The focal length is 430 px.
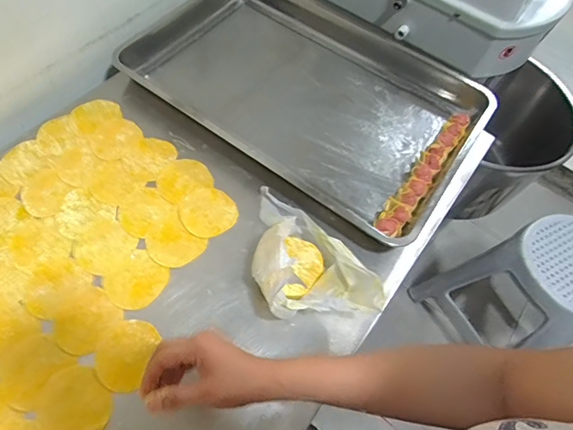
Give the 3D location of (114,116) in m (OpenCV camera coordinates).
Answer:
(-0.296, -0.168, 0.699)

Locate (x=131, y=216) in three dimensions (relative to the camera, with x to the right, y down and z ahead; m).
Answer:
(-0.231, 0.001, 0.616)

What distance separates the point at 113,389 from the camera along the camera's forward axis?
1.656 feet

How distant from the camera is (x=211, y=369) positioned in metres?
0.405

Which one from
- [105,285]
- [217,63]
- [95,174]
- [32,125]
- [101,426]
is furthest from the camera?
[217,63]

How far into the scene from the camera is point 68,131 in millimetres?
674

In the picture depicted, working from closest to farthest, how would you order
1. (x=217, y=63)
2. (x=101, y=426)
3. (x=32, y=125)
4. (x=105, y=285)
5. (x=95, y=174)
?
(x=101, y=426)
(x=105, y=285)
(x=95, y=174)
(x=32, y=125)
(x=217, y=63)

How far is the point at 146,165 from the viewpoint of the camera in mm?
661

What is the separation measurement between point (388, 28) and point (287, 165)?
1.643 ft

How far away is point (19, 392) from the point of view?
48.9 cm

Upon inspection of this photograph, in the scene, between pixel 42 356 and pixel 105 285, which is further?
pixel 105 285

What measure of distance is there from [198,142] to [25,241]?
0.299 meters

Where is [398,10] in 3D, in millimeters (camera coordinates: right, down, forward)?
(241, -443, 917)

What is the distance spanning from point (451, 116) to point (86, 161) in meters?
0.629

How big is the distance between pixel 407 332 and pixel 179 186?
1111 millimetres

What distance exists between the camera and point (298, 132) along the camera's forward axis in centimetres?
73.5

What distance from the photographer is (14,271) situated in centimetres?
55.2

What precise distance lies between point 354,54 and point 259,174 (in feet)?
1.157

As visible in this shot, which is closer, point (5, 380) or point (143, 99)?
point (5, 380)

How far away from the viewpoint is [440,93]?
80.4 cm

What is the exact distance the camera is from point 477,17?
84.4 cm

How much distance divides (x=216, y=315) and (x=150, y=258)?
0.398 ft

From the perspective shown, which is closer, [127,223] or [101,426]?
[101,426]
